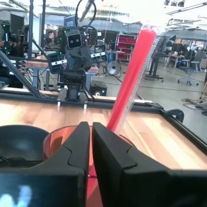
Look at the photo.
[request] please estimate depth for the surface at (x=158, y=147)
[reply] Around 542 mm.
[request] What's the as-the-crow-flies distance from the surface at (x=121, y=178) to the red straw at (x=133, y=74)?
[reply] Around 43 mm.
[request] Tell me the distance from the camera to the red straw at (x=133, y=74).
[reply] Around 85 mm.
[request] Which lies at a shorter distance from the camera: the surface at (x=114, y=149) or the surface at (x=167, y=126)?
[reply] The surface at (x=114, y=149).
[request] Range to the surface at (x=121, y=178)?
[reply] Around 63 mm.
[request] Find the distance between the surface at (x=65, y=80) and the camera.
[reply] Around 718 mm.
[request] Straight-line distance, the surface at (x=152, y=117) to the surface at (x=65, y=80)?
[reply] Around 361 mm.
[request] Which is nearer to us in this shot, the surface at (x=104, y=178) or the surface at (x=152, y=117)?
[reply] The surface at (x=104, y=178).
